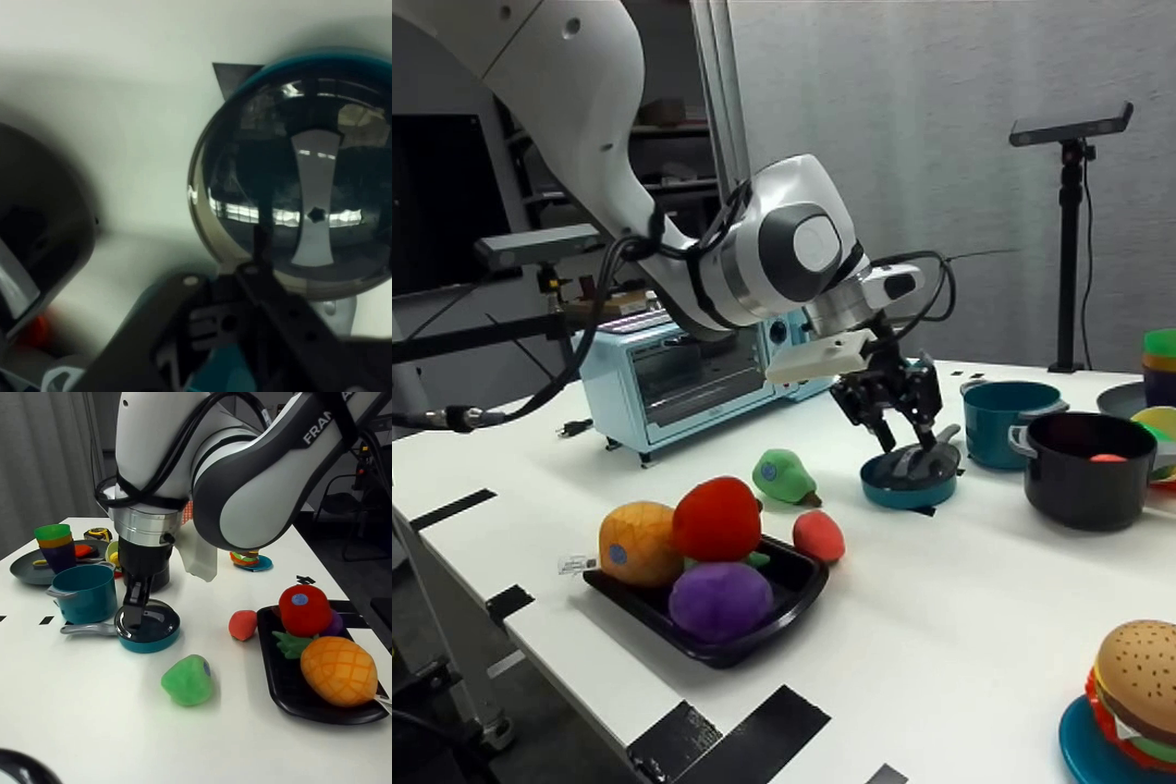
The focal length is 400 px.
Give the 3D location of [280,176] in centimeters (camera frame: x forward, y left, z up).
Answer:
(15.6, -3.4, 0.8)

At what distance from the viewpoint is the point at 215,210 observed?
17.3 cm

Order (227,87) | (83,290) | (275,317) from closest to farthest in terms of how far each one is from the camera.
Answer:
(275,317) < (227,87) < (83,290)

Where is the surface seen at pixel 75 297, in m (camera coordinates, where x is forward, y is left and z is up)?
(0.318, 0.089, -0.076)

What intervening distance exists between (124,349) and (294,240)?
9.1cm

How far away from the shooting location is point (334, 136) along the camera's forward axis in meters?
0.144

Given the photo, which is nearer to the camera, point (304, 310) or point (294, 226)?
point (304, 310)

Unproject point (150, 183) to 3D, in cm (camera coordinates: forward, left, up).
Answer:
(23.4, 2.5, 0.7)

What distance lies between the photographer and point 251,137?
15.6cm

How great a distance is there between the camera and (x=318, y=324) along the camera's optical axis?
0.292 ft

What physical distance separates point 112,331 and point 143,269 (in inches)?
3.30

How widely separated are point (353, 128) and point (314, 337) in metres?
0.087

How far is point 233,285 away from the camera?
4.84 inches

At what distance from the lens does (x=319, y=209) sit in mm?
155

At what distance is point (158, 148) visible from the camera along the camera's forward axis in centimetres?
21.9

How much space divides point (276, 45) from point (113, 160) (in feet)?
0.368

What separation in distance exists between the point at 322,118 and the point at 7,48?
164 millimetres

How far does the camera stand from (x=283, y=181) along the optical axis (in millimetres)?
156

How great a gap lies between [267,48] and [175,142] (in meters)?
0.070

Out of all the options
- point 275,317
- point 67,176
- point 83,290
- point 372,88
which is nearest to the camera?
point 275,317

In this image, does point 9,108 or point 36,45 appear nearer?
point 36,45

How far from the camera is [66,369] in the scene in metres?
0.211

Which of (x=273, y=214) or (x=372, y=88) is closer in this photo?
(x=372, y=88)
